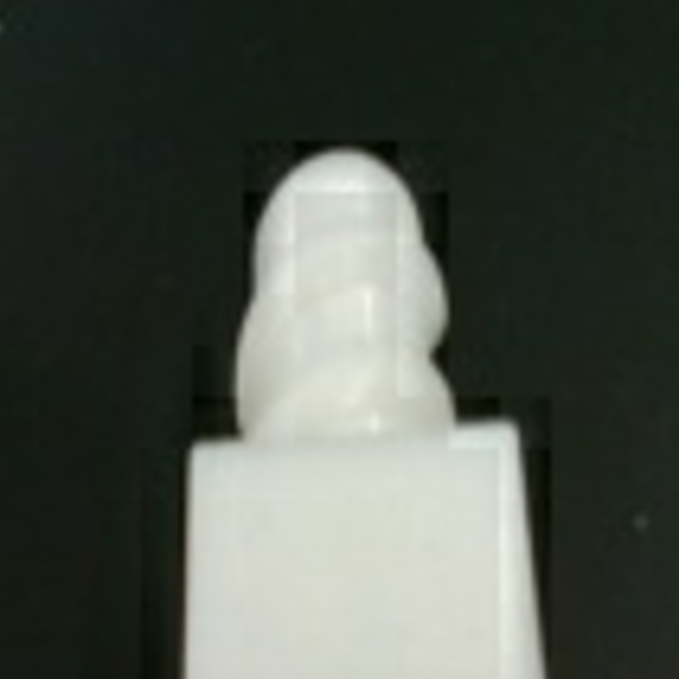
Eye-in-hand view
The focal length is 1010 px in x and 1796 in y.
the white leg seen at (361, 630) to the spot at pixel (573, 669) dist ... 5cm
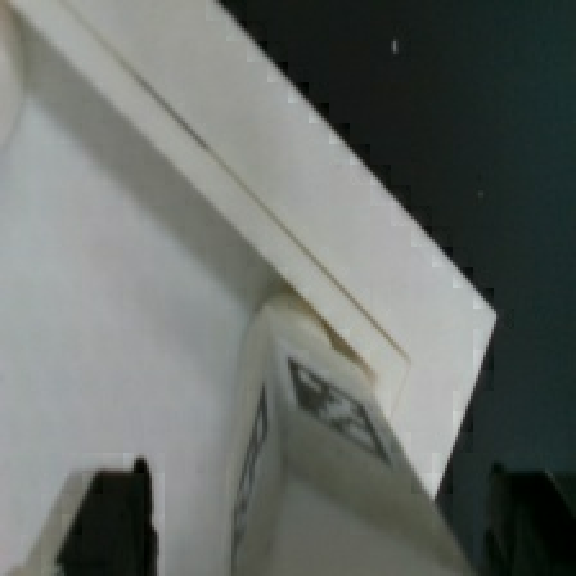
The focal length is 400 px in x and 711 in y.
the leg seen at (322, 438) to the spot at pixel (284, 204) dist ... 5cm
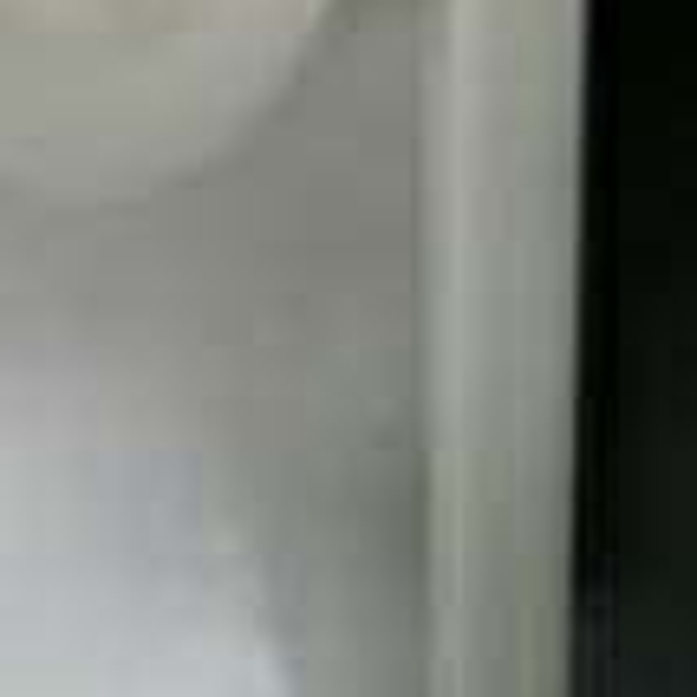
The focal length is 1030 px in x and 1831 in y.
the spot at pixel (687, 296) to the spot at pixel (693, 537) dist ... 1cm
